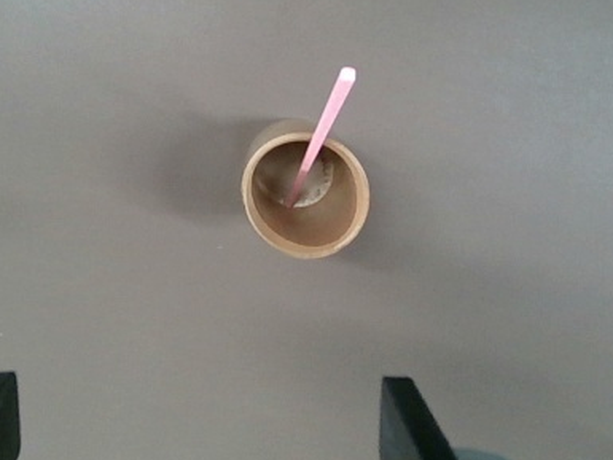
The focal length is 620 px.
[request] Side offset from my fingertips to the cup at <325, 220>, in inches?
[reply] 2.8 to the right
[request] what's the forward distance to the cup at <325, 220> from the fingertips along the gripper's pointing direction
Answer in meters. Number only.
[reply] 0.288
